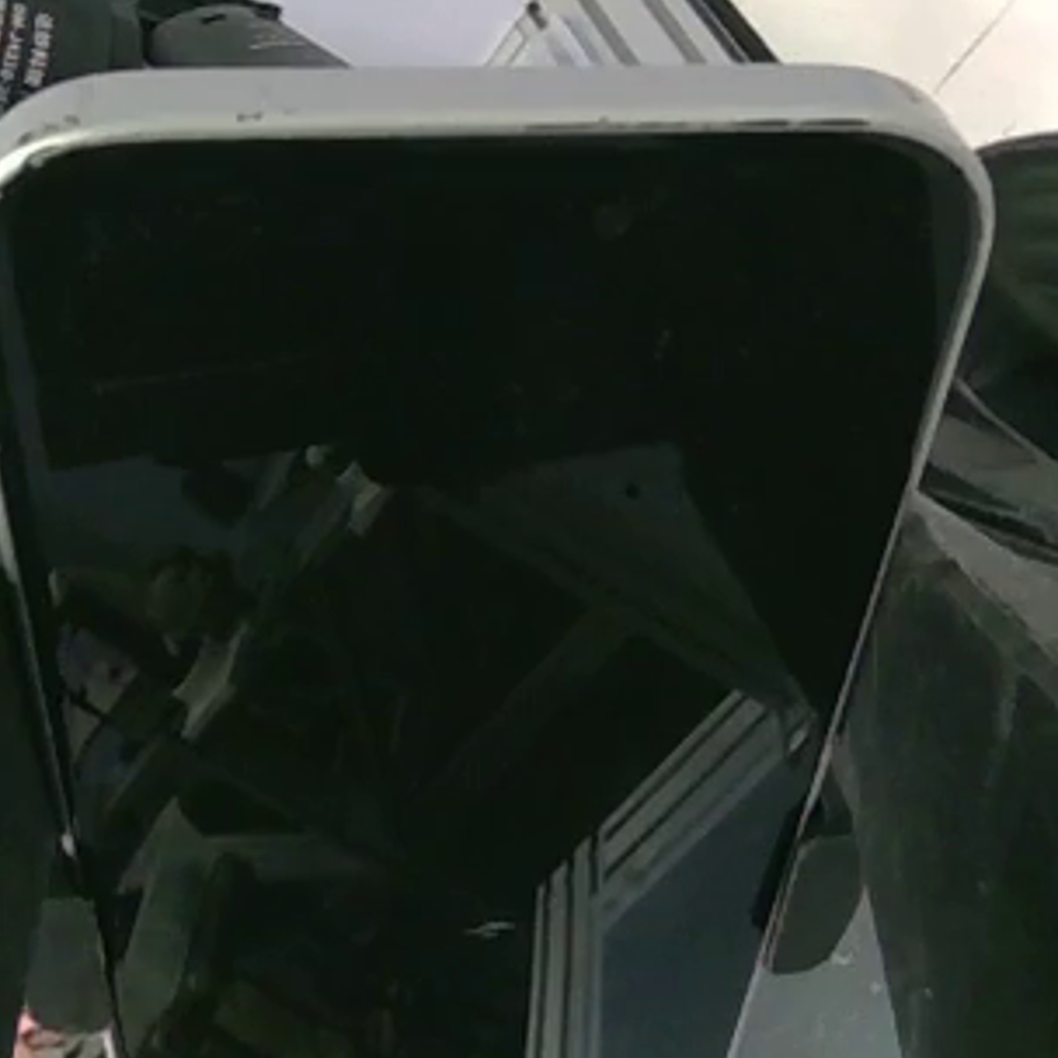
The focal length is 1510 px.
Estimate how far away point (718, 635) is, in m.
0.127
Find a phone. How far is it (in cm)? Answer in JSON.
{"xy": [398, 318], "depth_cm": 10.3}
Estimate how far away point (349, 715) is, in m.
0.128
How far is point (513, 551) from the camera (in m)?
0.118
